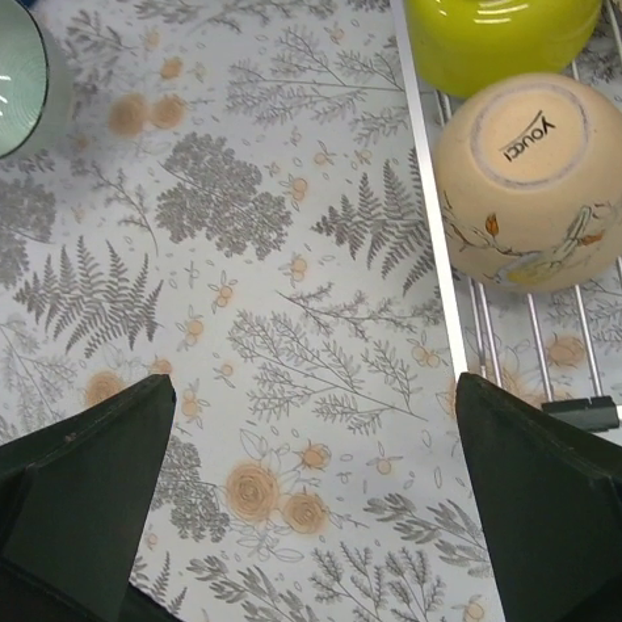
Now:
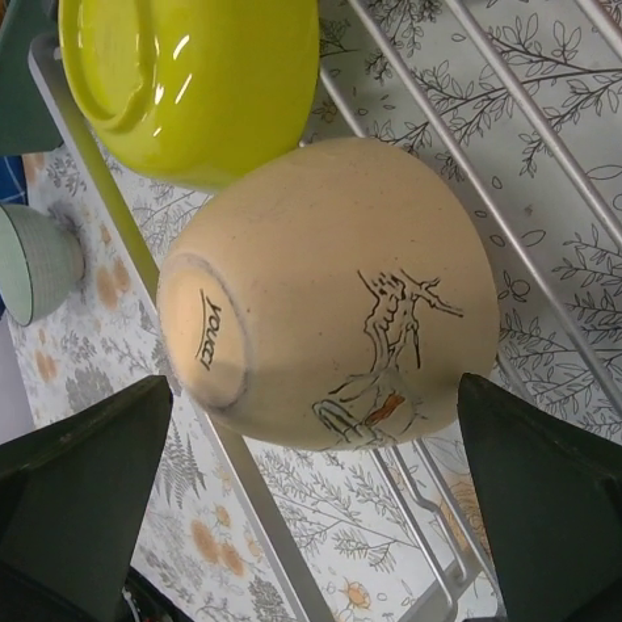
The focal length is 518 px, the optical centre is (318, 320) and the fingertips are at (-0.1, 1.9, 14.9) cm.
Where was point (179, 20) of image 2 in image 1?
out of view
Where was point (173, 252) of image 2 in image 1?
[532, 81]
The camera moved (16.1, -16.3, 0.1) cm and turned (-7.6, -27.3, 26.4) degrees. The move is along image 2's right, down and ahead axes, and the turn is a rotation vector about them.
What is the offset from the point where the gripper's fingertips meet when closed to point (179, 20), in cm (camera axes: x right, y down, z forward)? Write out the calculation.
Match in image 1: out of view, so can't triangulate
Depth by eye ≈ 15.4 cm
Right of the camera ≈ -4.2 cm
Down from the camera ≈ -9.1 cm
Offset = (right, down, depth) - fingertips = (-4.2, -9.1, 15.4) - (-0.1, 1.9, 14.9) = (-4.1, -11.0, 0.5) cm
If I closed now, would that point be between the fingertips? no
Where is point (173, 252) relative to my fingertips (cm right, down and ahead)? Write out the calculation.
Match in image 1: (532, 81)
Lens distortion: small
Without the rotation = (532, 81) rotated by (7.6, 27.3, -26.4) degrees = (719, -291)
Disparity in x = 719 - 173 = 546 px
Pixels from centre = 719 - 318 = 401 px
Depth = (focal length * move right - pixels from centre * move ahead) / disparity = (518 * 16.1 - 401 * 0.1) / 546 = (8339.8 - 40.1) / 546 = 8299.7 / 546 = 15.2 cm
Right of the camera = (x - centre x) * depth / focal length = (173 - 318) * 15.2 / 518 = -4.3 cm
Down from the camera = (y - centre y) * depth / focal length = (252 - 320) * 15.2 / 518 = -2.0 cm
Offset = (right, down, depth) - fingertips = (-4.3, -2.0, 15.2) - (-0.1, 1.9, 14.9) = (-4.2, -3.9, 0.3) cm
If I closed now, would that point be between the fingertips? no
